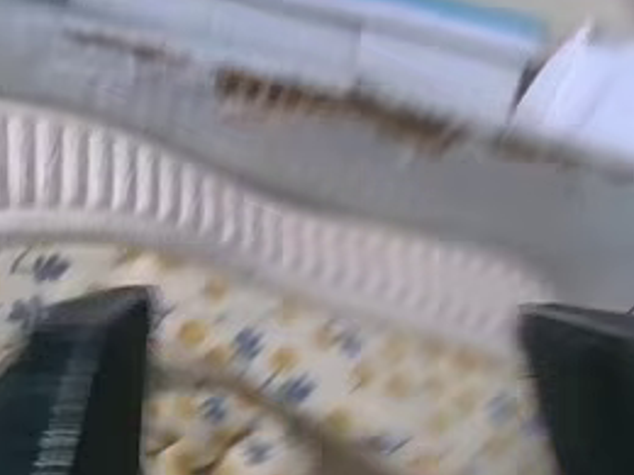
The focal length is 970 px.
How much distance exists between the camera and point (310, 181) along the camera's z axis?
0.19 metres

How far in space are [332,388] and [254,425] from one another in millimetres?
16

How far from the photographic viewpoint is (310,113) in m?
0.18

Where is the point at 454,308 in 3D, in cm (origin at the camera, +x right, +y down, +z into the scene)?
(2.7, 1.4, 19.0)

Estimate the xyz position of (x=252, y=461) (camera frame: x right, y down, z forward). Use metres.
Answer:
(-0.012, 0.042, 0.179)

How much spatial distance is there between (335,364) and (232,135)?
0.154 feet

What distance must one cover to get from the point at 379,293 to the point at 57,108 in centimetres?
6.9

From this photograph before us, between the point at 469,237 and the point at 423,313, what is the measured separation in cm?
2.4

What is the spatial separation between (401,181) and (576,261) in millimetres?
47

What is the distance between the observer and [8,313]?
0.16m

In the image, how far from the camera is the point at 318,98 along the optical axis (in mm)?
177

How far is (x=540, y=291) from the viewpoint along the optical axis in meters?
0.21

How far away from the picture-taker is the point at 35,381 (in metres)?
0.07

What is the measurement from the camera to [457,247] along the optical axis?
0.20m

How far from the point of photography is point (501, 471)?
0.19m

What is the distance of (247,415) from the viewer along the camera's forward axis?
0.581ft

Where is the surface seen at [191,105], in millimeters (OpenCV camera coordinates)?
(-23, -24, 176)
